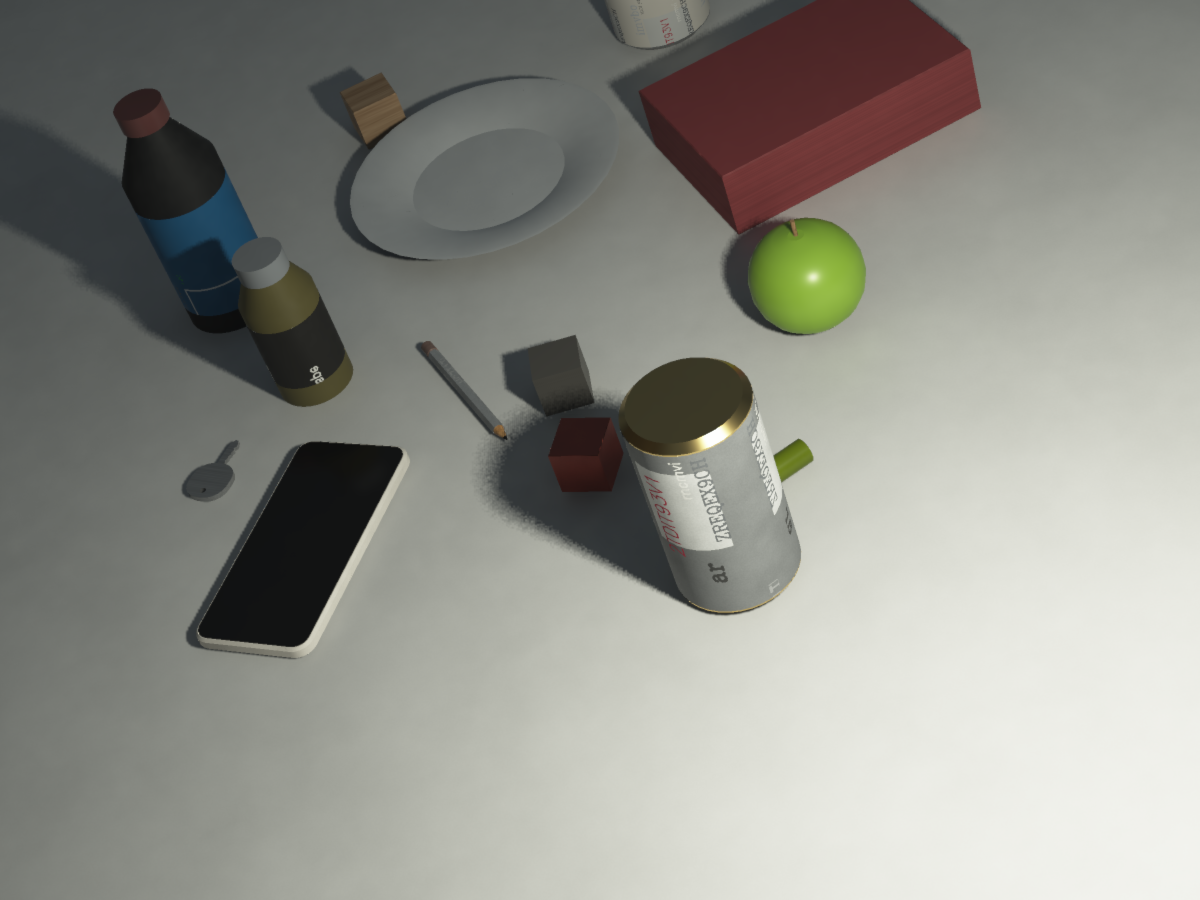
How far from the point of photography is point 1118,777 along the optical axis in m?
1.03

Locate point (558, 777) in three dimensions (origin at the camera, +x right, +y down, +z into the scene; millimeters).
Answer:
(-20, 158, 1119)

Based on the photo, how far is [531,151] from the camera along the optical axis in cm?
148.0

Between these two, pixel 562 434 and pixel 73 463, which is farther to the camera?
pixel 73 463

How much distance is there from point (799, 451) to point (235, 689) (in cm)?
32.2

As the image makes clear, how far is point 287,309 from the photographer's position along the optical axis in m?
1.32

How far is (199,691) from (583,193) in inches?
15.70

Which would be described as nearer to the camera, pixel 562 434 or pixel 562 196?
pixel 562 434

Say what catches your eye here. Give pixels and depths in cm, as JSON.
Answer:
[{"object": "phone", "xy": [303, 549], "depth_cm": 126.8}, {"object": "cube", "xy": [560, 375], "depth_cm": 128.5}]

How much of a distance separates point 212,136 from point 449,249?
0.888 feet

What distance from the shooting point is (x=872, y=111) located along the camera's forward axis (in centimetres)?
136.1

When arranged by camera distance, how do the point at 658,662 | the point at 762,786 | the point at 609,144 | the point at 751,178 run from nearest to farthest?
the point at 762,786, the point at 658,662, the point at 751,178, the point at 609,144

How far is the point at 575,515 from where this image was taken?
1.24 m

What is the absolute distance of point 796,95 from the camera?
54.25 inches

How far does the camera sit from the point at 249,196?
153.5 centimetres

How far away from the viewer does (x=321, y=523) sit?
1.28 m

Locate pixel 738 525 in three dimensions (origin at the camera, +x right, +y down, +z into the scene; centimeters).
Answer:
(6.7, 3.6, 111.7)

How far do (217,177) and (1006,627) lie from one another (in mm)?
559
